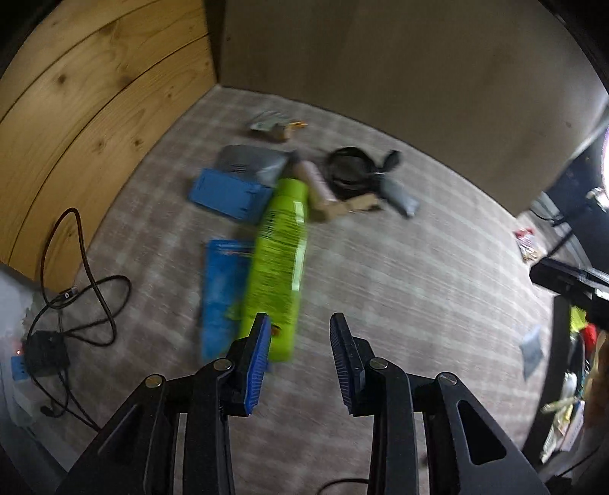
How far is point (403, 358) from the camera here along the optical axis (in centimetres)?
18.7

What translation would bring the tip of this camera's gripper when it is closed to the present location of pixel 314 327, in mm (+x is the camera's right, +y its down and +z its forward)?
(11, 24, 58)

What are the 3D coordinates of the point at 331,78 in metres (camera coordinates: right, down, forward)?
(0.034, -0.205, 0.212)

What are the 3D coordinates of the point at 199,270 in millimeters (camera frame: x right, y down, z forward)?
(-89, 12, 191)

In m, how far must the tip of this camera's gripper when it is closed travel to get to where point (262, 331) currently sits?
0.04

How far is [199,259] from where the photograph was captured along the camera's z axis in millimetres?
194

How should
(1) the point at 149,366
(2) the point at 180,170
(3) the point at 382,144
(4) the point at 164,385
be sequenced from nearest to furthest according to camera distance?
(4) the point at 164,385 → (1) the point at 149,366 → (2) the point at 180,170 → (3) the point at 382,144

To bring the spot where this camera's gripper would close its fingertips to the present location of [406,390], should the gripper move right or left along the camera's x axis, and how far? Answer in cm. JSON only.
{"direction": "right", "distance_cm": 3.4}

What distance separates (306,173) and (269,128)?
0.09 meters

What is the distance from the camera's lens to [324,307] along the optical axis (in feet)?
0.64

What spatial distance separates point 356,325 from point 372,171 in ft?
0.52

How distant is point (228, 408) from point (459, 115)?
12.81 inches

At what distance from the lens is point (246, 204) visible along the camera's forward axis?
8.15 inches

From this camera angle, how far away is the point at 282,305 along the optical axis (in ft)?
0.57

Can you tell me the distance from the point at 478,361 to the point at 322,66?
1.254 feet

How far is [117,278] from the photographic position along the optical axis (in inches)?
6.86

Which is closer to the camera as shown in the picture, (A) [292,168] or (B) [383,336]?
(B) [383,336]

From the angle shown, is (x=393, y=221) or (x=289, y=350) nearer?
(x=289, y=350)

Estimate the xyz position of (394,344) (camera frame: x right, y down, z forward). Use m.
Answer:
(0.084, 0.080, 0.191)

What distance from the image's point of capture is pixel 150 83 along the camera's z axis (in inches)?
6.20

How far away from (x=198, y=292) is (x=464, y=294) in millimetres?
276

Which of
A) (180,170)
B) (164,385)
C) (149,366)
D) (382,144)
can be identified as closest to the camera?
(164,385)

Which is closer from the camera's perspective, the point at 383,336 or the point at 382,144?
the point at 383,336

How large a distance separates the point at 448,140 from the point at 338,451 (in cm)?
35.8

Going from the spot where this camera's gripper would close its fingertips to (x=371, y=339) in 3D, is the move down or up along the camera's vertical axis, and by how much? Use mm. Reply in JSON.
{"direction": "down", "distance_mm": 37}

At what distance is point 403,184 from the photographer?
25.1 centimetres

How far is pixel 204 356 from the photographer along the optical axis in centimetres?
16.6
